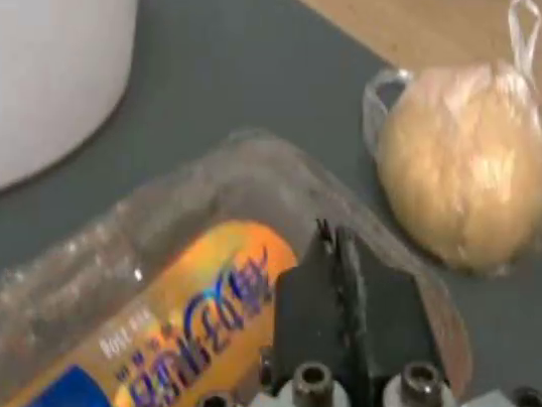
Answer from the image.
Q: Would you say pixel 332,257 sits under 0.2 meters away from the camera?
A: yes
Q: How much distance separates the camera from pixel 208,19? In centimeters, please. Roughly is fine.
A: 34 centimeters
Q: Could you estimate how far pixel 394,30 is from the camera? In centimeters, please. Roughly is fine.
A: 38 centimeters
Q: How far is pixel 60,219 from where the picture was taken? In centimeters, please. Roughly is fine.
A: 21 centimeters
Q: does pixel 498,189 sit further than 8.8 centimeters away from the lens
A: yes
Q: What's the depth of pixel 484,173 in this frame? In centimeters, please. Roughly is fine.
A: 20 centimeters
